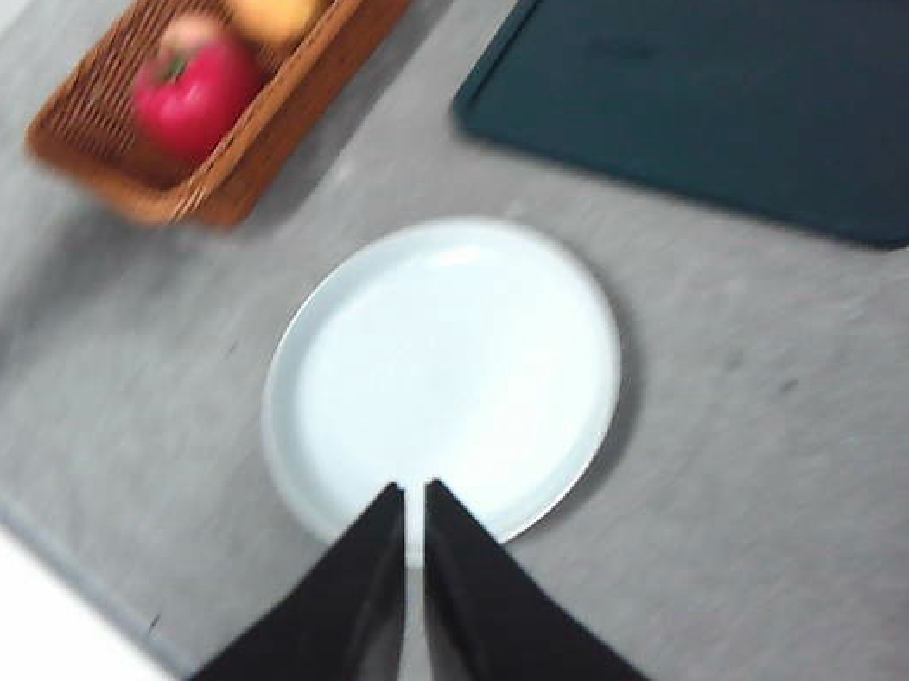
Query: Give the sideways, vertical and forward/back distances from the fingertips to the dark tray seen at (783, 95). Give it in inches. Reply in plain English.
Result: About 7.6 inches to the right, 1.3 inches up and 12.4 inches forward.
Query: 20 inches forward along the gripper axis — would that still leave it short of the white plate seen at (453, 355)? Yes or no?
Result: No
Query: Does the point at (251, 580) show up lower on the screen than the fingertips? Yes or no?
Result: Yes.
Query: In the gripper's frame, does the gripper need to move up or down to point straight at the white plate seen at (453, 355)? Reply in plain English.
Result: For pointing at the white plate seen at (453, 355), the required vertical shift in the gripper frame is down.
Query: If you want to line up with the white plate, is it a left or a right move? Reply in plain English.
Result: That's right.
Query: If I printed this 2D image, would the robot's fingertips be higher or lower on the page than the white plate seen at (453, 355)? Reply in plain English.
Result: The robot's fingertips are lower in the 2D image.
